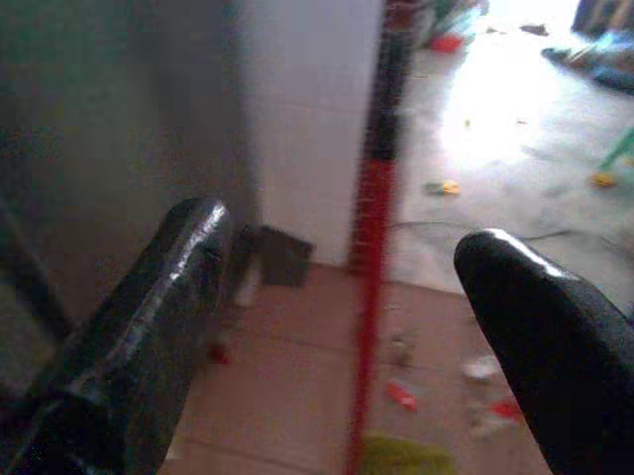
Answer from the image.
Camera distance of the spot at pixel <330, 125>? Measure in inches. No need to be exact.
36 inches
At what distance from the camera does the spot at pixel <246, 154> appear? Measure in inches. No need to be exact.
37 inches
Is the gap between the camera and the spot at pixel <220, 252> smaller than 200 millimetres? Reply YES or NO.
YES
